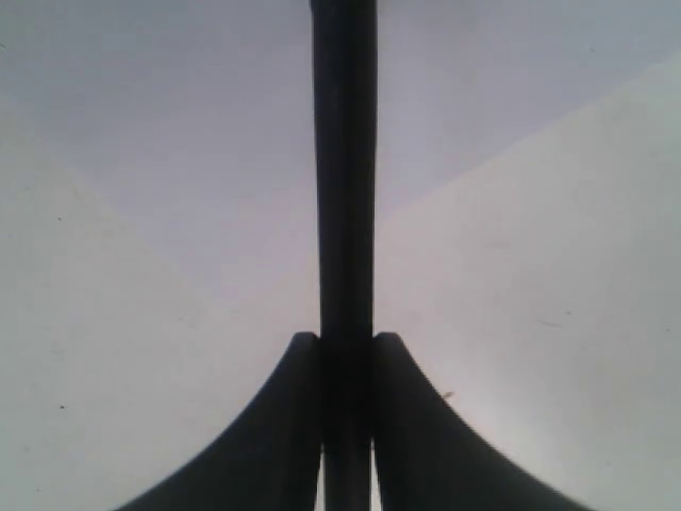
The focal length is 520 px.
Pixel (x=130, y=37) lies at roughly 14.5 centimetres from the camera.
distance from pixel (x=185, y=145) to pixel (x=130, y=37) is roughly 3.3 centimetres
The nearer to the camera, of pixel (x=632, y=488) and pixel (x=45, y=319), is pixel (x=45, y=319).
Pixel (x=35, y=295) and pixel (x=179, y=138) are 8.3 centimetres apart.
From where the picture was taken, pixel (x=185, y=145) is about 16.1 centimetres away.
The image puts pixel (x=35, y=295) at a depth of 18.8 centimetres.
